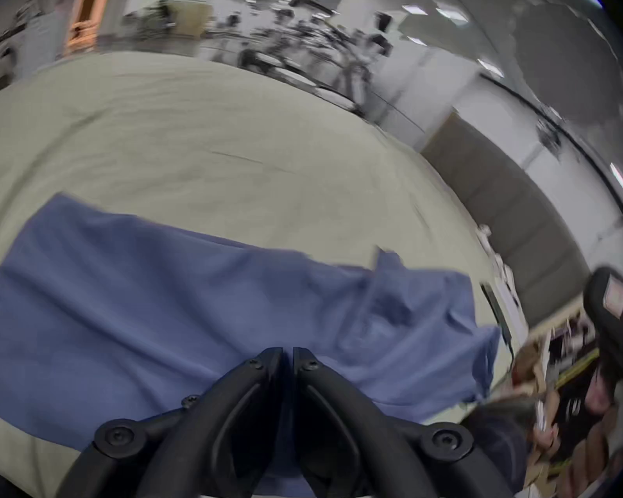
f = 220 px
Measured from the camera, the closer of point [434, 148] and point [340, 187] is point [340, 187].
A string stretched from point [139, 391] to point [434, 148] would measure 1.42 m.
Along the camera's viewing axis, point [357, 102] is 2.25 m out.
